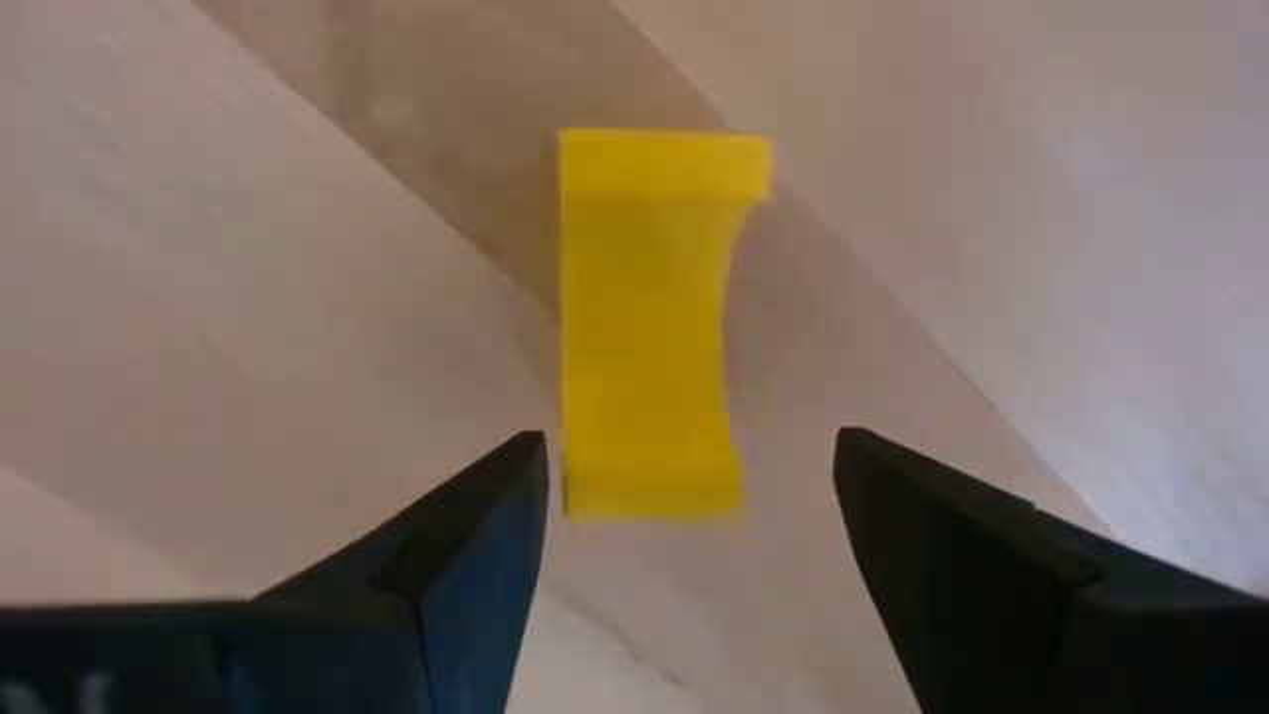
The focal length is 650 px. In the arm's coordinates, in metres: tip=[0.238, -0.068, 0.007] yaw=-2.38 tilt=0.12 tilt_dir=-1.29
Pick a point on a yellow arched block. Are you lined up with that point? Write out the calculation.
Yellow arched block: at (645, 316)
Going straight down, the gripper lands at: (694, 462)
Error right in the image: about -0.008 m
Error up in the image: about 0.025 m
Image right, in the arm's axes = (cos(yaw), sin(yaw)) = (cos(-2.38), sin(-2.38)) = (-0.724, -0.690)
Image up, in the arm's axes = (-sin(yaw), cos(yaw)) = (0.690, -0.724)
Move = error right * image right + error up * image up = -0.008 * (-0.724, -0.690) + 0.025 * (0.690, -0.724) = (0.023, -0.013) m
Goal = tip + move = (0.238, -0.068) + (0.023, -0.013) = (0.261, -0.081) m
Distance to move = sqrt(0.023^2 + (-0.013)^2) = 0.026 m
Lined up (within 0.02 m)? 0.026 >= 0.02, so no
